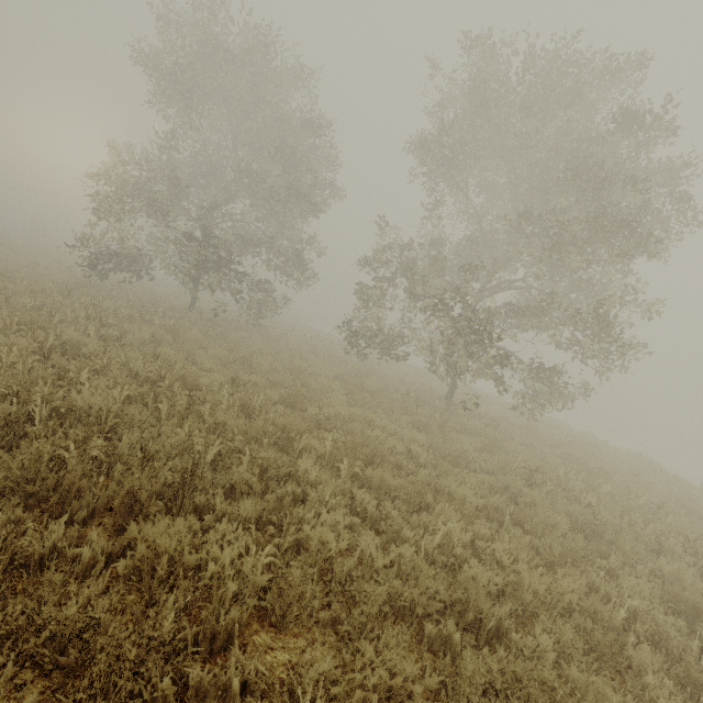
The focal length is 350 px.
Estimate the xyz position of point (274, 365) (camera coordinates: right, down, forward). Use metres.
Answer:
(-2.75, 0.49, 12.47)

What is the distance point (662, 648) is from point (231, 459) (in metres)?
6.02

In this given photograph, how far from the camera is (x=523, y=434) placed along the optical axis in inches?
566

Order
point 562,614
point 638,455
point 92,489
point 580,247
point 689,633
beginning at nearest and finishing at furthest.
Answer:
point 92,489 < point 562,614 < point 689,633 < point 580,247 < point 638,455

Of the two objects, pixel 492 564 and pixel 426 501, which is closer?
pixel 492 564

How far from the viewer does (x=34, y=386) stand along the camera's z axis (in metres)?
5.05

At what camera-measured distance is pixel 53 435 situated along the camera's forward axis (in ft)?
12.4

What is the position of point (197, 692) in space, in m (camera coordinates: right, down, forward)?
(-1.06, 2.33, 2.40)

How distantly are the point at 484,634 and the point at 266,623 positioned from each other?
2.27 metres

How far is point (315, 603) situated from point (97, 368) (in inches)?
235

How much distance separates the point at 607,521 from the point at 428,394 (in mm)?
10014

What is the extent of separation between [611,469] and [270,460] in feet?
44.9

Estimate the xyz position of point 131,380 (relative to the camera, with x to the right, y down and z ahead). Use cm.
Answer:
(-428, 57, 684)

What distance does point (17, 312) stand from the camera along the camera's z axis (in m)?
7.84

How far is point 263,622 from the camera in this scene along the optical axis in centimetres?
318

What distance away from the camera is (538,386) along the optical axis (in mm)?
12453

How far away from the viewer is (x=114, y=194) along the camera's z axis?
50.1ft

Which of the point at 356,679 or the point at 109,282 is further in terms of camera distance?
the point at 109,282

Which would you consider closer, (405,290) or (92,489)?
(92,489)

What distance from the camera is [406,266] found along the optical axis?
49.1ft

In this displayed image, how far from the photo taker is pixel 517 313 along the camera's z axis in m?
12.2

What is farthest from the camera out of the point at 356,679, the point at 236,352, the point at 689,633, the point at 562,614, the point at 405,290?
the point at 405,290
